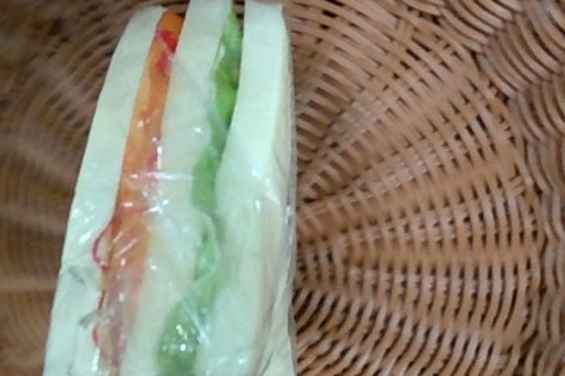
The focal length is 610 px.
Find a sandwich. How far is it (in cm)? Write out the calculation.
Position in the image: (172, 335)
Edges: (59, 268), (291, 266)
Apparent size = √((291 - 59)² + (268 - 266)²) = 232 px
Physical size ≈ 5.1 cm
Depth = focal length · physical size / apparent size = 610 · 5.1 / 232 = 13.4 cm
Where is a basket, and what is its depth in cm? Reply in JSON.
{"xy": [518, 276], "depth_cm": 21.7}
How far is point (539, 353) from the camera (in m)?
0.219
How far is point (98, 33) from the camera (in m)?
0.227
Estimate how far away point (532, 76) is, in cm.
19.3
